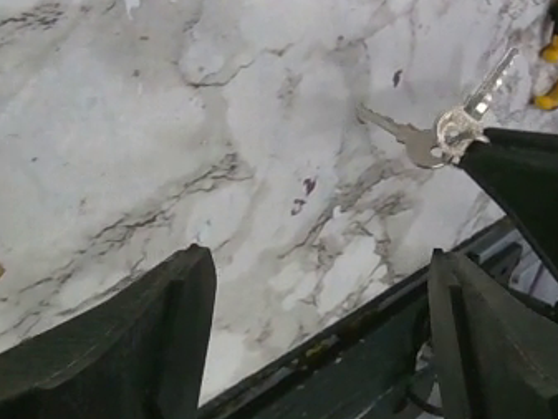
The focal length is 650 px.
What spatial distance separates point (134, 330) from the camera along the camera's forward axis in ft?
0.327

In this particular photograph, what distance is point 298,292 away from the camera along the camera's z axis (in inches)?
12.96

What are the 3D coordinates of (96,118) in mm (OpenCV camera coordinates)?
(-55, -28, 203)

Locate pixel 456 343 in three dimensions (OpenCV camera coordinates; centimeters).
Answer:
(3.1, 2.4, 11.4)

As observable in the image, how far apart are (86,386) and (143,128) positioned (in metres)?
0.144

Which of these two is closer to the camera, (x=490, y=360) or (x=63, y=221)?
(x=490, y=360)

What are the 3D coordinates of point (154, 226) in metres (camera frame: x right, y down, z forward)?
(-0.043, 0.006, 0.237)

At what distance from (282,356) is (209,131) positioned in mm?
144

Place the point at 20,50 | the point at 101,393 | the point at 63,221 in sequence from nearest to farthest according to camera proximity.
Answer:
the point at 101,393 < the point at 20,50 < the point at 63,221

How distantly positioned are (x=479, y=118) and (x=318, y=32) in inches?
3.13

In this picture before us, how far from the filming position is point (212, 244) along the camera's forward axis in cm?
26.6

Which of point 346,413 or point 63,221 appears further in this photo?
point 346,413

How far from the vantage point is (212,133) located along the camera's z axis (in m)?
0.243

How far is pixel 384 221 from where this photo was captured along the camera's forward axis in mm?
376

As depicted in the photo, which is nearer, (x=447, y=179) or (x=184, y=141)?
(x=184, y=141)

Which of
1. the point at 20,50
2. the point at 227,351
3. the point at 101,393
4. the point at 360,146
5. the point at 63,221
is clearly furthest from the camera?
the point at 360,146

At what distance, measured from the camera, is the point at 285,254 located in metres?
0.308

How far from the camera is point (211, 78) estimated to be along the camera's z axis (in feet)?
0.764

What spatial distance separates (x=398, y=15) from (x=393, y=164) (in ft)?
0.283

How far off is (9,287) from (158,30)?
0.090 meters

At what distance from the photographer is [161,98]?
0.718ft

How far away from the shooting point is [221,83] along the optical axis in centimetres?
23.7

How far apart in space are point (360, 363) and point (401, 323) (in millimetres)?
47
